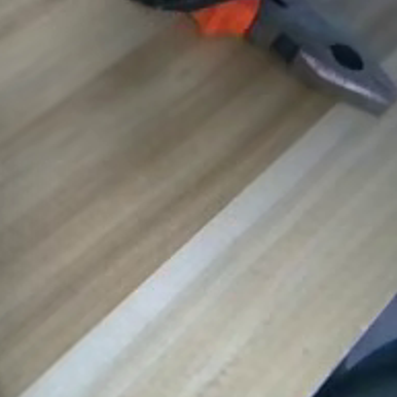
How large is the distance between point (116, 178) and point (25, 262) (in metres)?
0.04

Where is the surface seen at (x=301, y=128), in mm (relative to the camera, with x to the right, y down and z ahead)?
(34, -24, 282)

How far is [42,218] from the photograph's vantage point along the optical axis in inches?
9.34

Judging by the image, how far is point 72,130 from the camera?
0.828 feet

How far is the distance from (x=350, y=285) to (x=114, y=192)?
0.08m

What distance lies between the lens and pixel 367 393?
505 millimetres

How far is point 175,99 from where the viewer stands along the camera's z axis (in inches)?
10.62

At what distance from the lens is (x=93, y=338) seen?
0.23 m

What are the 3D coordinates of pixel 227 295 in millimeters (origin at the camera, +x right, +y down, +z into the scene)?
(8, 28, 248)

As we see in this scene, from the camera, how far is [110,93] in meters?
0.26

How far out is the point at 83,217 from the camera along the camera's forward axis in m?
0.24

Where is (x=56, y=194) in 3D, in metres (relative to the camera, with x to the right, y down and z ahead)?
(-0.043, -0.001, 0.242)

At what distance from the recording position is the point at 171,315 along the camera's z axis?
0.24 metres

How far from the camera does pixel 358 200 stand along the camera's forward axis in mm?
278
